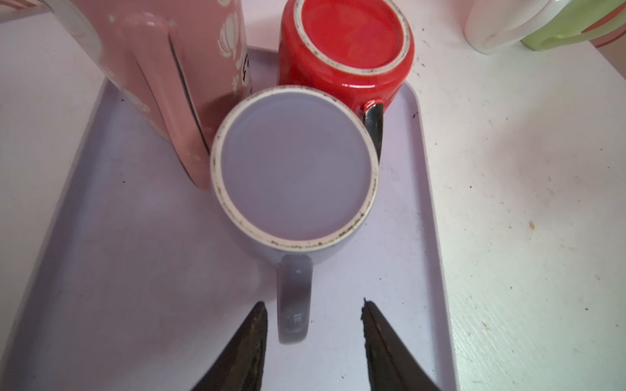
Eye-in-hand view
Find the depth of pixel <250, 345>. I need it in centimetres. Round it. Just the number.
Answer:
7
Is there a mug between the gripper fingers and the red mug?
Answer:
Yes, there is.
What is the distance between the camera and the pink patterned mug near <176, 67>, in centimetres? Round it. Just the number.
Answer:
10
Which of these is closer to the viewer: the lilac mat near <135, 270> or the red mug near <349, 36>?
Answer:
red mug
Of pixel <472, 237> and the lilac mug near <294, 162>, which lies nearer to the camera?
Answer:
lilac mug near <294, 162>
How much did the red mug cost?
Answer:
I can't tell the red mug's price from a photo.
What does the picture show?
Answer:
Black gripper fingers reach toward the handle of an upside-down lilac mug on a lilac tray, with a red mug and a pink patterned mug nearby and more mugs at the top right.
